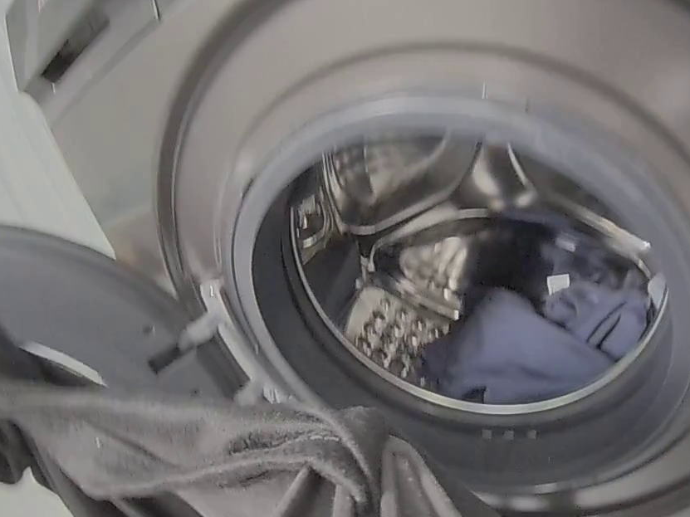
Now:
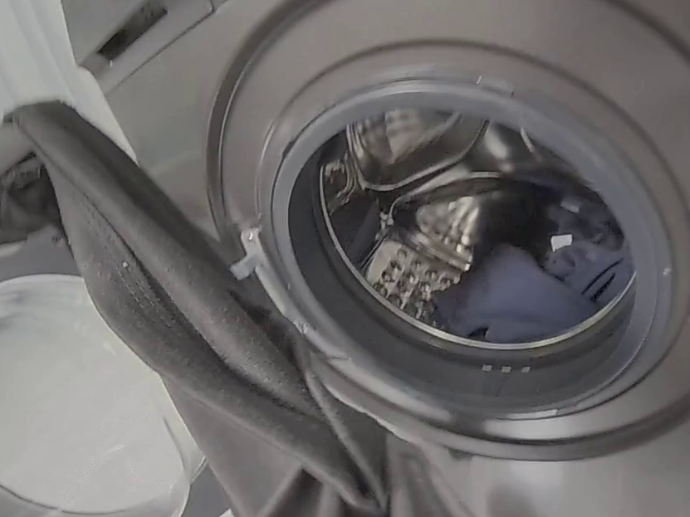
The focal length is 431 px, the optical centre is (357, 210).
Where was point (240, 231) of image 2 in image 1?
[199, 284]
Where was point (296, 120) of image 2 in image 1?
[260, 151]
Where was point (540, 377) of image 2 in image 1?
[552, 445]
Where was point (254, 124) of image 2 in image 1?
[208, 155]
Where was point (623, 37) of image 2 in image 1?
[663, 30]
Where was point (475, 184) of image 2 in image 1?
[462, 224]
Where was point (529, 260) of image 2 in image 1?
[525, 306]
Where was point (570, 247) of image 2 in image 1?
[568, 289]
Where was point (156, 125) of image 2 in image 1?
[104, 167]
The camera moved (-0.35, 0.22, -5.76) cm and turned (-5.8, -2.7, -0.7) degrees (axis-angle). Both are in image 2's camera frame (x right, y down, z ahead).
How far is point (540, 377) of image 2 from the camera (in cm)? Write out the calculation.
Same point in image 1: (552, 445)
Lens distortion: too large to triangulate
Estimated depth ≈ 37.5 cm
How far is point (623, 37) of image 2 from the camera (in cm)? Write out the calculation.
Same point in image 1: (663, 30)
Lens distortion: too large to triangulate
Estimated depth ≈ 18.6 cm
